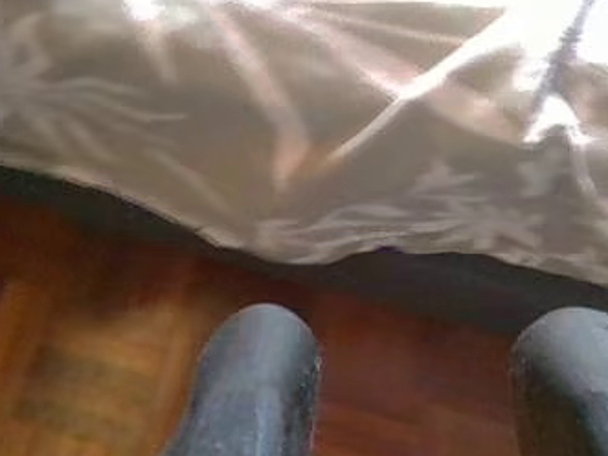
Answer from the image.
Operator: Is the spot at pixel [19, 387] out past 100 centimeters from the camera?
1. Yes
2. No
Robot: 2. No
